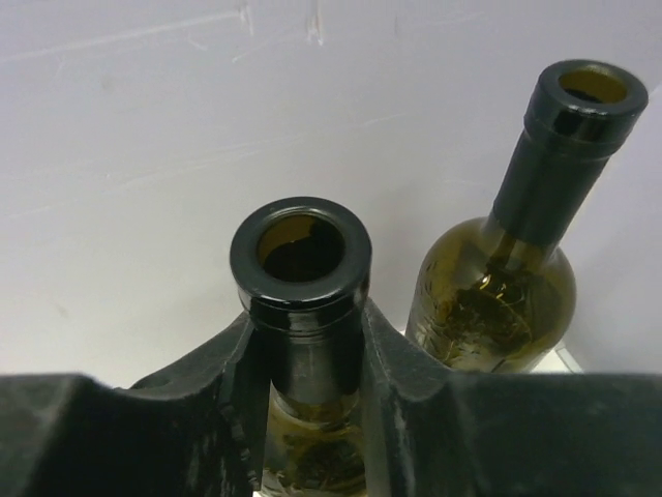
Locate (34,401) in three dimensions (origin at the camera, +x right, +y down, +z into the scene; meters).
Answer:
(-0.025, 0.012, 0.033)

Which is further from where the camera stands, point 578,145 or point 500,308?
point 500,308

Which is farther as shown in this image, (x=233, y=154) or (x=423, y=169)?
(x=423, y=169)

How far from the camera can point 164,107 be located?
159mm

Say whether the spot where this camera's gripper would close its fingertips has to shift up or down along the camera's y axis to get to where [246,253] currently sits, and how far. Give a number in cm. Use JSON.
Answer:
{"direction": "up", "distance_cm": 1.9}

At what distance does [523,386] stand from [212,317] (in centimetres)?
26.4

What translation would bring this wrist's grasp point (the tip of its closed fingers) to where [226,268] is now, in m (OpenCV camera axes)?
(-0.059, -0.009, 0.095)

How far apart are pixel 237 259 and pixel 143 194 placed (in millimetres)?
120

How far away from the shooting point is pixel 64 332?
0.24 m

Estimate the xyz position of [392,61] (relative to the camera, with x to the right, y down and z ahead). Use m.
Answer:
(0.026, -0.084, 0.179)

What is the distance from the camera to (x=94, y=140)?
0.521 ft

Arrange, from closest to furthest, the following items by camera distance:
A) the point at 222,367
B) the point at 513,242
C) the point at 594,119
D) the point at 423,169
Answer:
the point at 222,367, the point at 594,119, the point at 513,242, the point at 423,169

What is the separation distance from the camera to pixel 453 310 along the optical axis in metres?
0.19

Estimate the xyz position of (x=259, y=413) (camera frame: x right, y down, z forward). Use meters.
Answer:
(-0.018, 0.038, 0.095)

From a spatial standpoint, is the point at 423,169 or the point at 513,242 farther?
the point at 423,169

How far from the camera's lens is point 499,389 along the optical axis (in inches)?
1.32

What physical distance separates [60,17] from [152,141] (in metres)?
0.05

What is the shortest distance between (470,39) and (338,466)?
18.7 cm

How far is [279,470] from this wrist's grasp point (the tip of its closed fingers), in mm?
59

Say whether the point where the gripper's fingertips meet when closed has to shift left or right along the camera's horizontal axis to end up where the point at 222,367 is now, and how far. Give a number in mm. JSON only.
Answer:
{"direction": "left", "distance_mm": 17}

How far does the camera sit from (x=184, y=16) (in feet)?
0.45

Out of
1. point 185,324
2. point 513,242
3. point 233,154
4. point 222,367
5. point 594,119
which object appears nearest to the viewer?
point 222,367

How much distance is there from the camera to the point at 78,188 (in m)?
0.17

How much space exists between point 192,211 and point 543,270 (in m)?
0.17

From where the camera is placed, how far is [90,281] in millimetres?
213

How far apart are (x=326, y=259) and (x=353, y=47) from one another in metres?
0.11

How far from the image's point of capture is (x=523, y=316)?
0.18 meters
